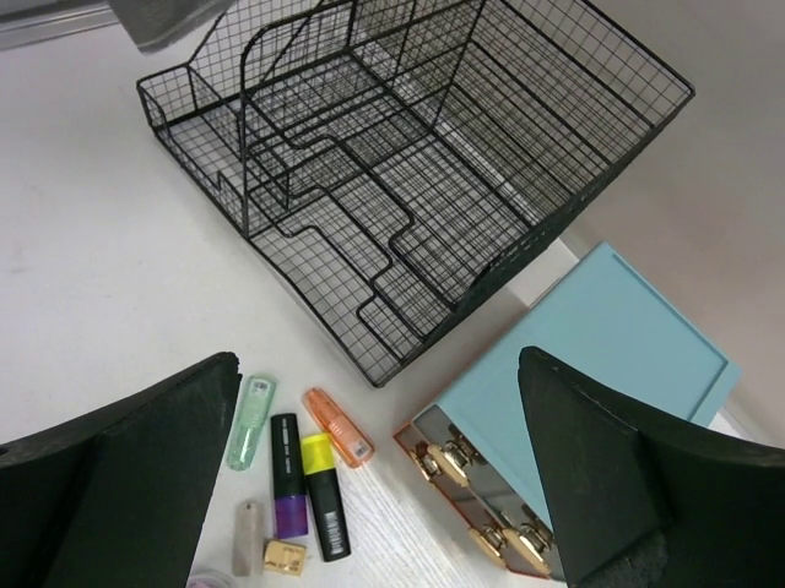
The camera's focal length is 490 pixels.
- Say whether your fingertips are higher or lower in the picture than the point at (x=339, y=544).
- In the picture, the fingertips appear higher than the point at (x=339, y=544).
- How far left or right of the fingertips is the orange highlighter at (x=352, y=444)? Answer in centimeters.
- Close to 3 cm to the left.
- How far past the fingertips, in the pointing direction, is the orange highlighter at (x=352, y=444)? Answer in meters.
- Estimated 0.10 m.
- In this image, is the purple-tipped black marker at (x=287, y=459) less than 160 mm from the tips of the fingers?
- No.
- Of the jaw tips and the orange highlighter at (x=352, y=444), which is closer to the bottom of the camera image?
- The orange highlighter at (x=352, y=444) is closer to the bottom edge than the jaw tips.
